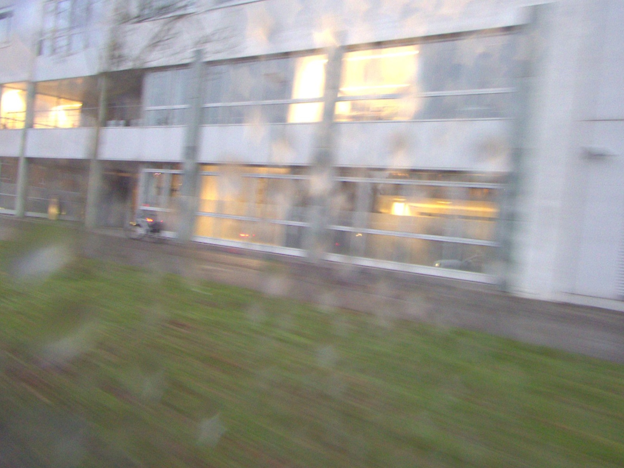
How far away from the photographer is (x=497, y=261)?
934 centimetres

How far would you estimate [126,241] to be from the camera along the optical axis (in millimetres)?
13986

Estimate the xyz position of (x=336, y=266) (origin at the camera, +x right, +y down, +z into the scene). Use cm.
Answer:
(73, 94, 1131)

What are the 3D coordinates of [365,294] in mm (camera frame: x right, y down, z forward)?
(1036, 1117, 7316)

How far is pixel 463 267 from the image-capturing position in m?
10.1

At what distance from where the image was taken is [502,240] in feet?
30.6

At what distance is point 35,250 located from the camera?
9.09 meters

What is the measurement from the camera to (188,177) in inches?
557

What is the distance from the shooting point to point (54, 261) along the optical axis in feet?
25.5

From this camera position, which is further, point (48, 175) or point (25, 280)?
point (48, 175)

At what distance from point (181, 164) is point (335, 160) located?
648cm

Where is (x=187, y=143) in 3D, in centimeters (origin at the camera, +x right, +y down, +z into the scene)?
(-451, -314, 1426)

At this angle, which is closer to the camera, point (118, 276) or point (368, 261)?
point (118, 276)

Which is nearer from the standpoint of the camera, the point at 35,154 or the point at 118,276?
the point at 118,276

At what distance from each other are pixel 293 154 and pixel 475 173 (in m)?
5.50

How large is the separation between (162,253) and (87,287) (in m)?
5.31

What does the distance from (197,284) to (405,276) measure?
5962 millimetres

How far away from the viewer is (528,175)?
9.13 m

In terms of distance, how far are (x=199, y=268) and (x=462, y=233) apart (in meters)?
6.73

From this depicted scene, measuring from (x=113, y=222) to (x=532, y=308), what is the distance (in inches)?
741

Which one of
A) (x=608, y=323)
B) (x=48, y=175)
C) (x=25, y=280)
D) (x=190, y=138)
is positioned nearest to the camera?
(x=25, y=280)

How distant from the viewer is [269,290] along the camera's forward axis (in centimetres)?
665

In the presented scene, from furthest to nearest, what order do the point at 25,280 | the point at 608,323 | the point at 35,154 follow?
the point at 35,154
the point at 608,323
the point at 25,280
